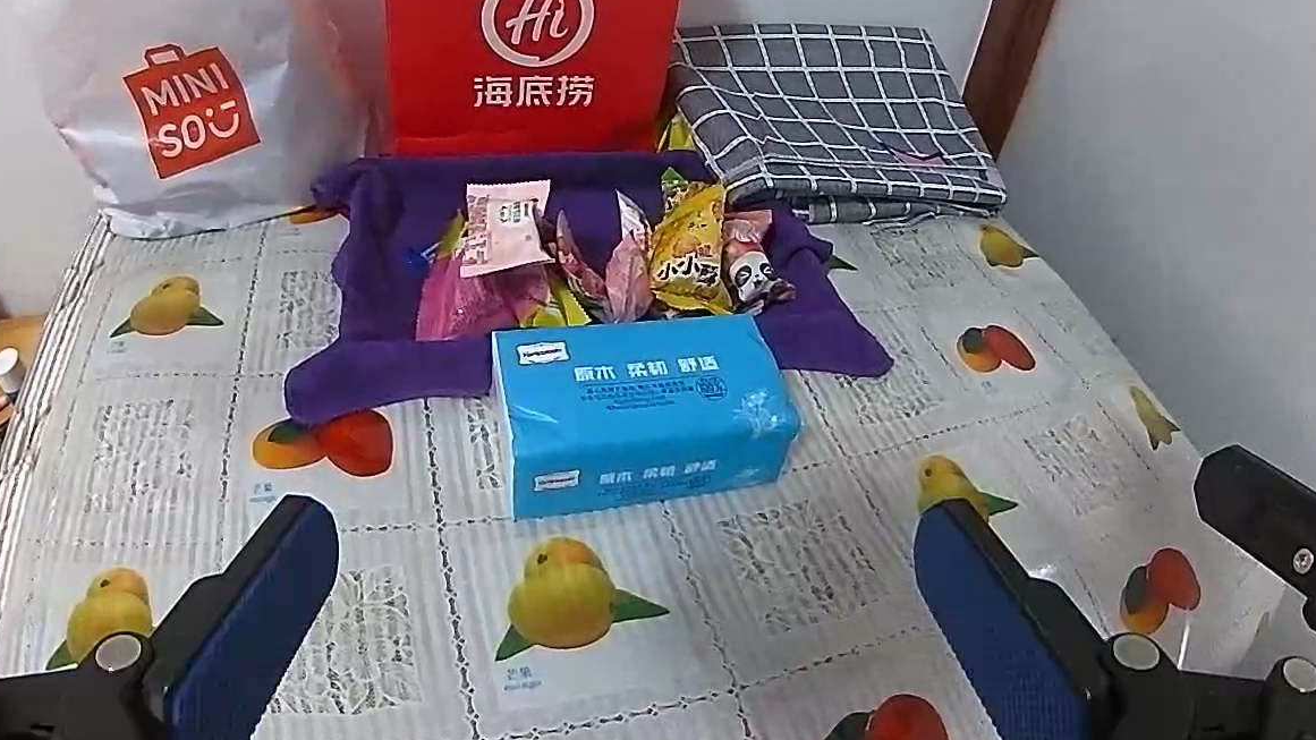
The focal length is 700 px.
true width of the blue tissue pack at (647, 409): 100 mm
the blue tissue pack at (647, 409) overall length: 151 mm
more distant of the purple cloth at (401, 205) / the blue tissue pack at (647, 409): The purple cloth
